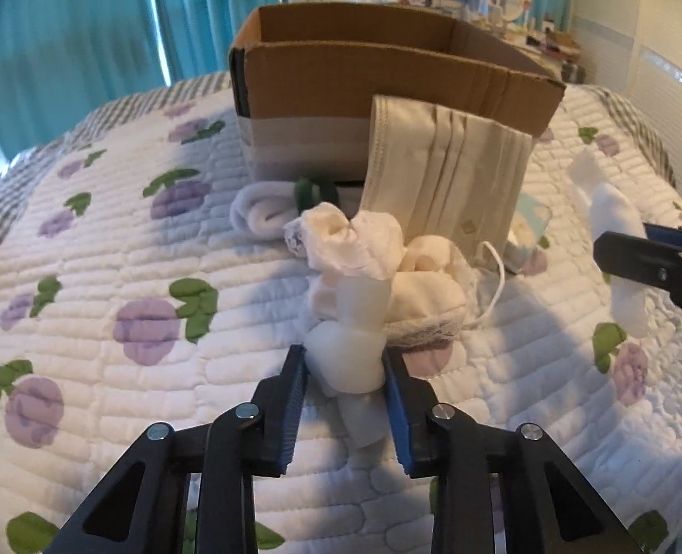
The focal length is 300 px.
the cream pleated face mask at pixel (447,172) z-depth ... 5.8 inches
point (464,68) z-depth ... 4.7 inches
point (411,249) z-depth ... 5.7 inches
